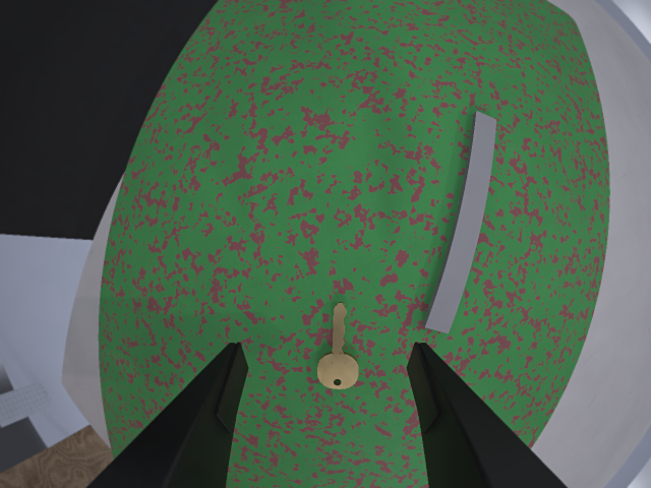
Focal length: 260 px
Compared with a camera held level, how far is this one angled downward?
83°.

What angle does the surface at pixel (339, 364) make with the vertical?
90°.

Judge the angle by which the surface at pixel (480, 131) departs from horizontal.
0°.

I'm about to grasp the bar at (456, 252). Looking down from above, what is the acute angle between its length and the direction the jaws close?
72°.

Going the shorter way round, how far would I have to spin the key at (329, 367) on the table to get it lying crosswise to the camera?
89°.

